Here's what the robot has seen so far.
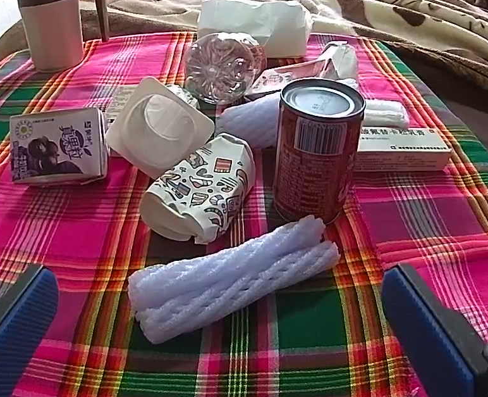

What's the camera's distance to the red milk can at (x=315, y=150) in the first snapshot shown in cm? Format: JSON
{"estimate_cm": 21.5}
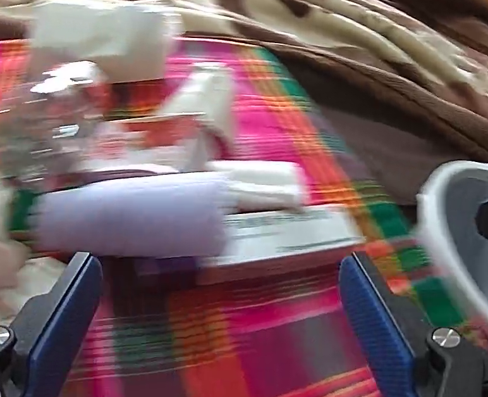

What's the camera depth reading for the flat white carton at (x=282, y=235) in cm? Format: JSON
{"estimate_cm": 23.0}
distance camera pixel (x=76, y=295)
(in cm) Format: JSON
{"estimate_cm": 9.6}
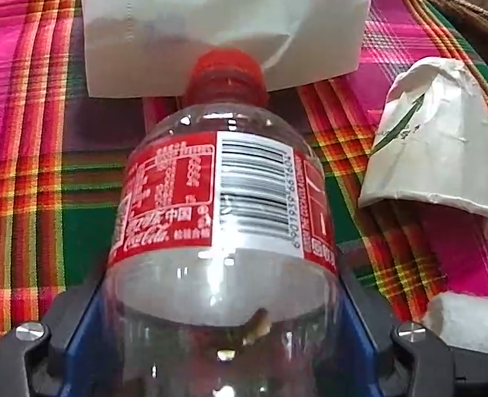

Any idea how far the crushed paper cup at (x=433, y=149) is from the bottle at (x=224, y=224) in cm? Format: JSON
{"estimate_cm": 10.3}
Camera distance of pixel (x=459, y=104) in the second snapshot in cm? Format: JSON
{"estimate_cm": 68.6}
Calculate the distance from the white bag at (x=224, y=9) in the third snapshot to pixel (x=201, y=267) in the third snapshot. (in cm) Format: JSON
{"estimate_cm": 11.2}
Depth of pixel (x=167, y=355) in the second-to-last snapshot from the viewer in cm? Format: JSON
{"estimate_cm": 18.7}
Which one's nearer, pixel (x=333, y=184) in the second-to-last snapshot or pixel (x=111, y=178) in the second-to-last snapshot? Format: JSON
{"estimate": "pixel (x=111, y=178) in the second-to-last snapshot"}
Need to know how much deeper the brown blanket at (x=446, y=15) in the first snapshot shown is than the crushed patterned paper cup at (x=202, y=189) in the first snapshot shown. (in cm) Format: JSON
{"estimate_cm": 50.8}
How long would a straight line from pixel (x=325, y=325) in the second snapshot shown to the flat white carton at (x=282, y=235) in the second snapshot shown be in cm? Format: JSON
{"estimate_cm": 6.0}
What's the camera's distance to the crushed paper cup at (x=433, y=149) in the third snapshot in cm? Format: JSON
{"estimate_cm": 14.2}
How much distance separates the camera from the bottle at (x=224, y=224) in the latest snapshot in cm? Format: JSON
{"estimate_cm": 8.2}
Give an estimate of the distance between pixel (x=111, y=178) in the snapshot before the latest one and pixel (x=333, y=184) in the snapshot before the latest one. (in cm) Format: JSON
{"estimate_cm": 17.5}
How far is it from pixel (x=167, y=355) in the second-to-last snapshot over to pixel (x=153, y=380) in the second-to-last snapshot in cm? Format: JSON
{"estimate_cm": 1.6}
